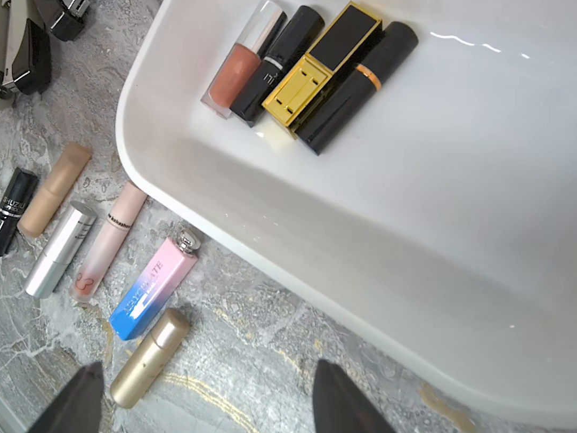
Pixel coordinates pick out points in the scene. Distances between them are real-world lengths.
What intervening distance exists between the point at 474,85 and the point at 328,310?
0.14 meters

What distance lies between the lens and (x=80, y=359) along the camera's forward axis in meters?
0.25

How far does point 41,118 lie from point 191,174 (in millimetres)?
185

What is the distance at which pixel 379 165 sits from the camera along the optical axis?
0.22m

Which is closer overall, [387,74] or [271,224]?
[387,74]

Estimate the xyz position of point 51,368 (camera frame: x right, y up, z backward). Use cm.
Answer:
(-18.7, -11.3, -25.9)

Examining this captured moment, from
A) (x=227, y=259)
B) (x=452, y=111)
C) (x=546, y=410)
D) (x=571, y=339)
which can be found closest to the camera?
(x=546, y=410)

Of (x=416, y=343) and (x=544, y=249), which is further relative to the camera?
(x=544, y=249)

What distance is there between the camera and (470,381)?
0.463ft

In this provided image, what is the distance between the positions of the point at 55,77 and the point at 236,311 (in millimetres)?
273

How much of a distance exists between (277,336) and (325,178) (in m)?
0.09

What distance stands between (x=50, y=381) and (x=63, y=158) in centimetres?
16.5

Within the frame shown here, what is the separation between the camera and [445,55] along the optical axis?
0.709 ft

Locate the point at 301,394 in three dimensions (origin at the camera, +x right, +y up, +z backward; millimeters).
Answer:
(4, -91, -214)

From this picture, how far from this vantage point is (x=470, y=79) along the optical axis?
0.21 metres

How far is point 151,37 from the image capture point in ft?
0.64

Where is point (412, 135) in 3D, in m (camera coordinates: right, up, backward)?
(0.066, 0.043, -0.215)

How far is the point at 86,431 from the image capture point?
0.08 metres

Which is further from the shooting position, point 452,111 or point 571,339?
point 452,111

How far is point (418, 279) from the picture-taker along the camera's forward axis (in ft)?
0.68

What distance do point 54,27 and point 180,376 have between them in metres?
0.30

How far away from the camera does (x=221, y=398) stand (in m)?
0.22

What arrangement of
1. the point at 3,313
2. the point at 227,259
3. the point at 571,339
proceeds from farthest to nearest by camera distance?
the point at 3,313 > the point at 227,259 > the point at 571,339
